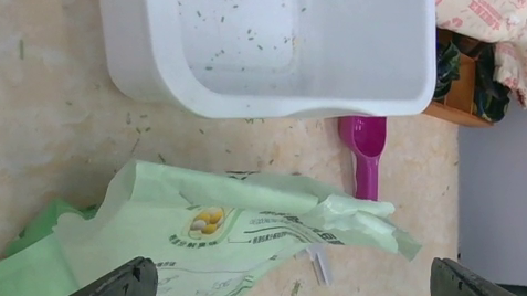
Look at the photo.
The gripper's remaining advance to be level with the litter box at 259,30 is 15.3 inches.
Aligning the TCP with the litter box at 259,30 requires a shift to the left.
